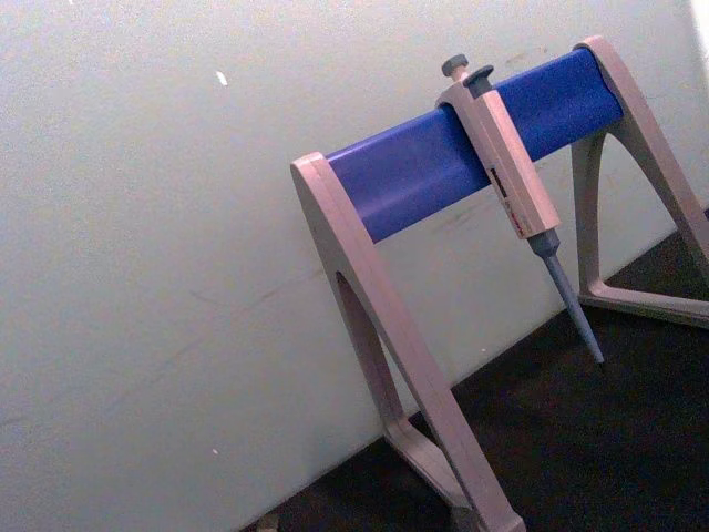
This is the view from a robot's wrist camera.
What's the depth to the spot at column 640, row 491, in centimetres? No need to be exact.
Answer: 29 cm
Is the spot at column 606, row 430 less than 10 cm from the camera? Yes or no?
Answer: no
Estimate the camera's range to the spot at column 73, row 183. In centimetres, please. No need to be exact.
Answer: 37 cm
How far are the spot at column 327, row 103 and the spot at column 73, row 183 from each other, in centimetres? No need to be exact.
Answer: 24 cm
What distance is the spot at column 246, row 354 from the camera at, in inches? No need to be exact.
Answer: 17 in
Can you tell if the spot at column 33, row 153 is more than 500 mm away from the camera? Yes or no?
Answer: no
